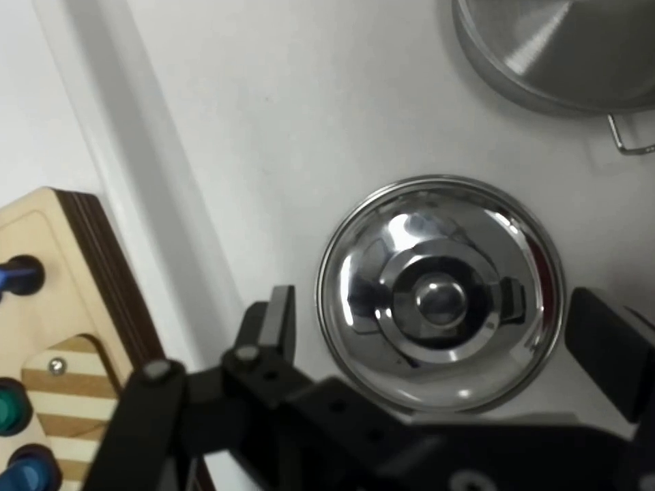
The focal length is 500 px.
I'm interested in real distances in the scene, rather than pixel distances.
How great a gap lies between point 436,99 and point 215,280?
114 mm

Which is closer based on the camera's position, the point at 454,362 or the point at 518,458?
the point at 518,458

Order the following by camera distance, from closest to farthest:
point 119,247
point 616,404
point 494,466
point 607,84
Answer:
1. point 494,466
2. point 616,404
3. point 607,84
4. point 119,247

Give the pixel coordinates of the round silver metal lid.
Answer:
(439, 294)

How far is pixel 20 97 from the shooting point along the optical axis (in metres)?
0.222

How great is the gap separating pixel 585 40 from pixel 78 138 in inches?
8.16

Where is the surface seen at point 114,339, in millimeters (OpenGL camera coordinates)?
(-80, -35, -190)

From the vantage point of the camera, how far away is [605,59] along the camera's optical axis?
0.180m

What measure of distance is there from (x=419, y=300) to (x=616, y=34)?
120 mm

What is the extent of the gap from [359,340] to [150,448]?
0.119 m

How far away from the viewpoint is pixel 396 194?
0.636 feet

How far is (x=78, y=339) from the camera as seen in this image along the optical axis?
0.188m

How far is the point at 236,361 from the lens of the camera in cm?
11.1

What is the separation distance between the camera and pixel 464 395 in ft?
0.627

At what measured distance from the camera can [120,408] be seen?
0.095 meters

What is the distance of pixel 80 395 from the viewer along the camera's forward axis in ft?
0.617

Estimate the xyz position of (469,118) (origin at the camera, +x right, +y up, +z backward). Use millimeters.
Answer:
(55, 49, -192)

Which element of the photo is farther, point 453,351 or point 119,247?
point 119,247
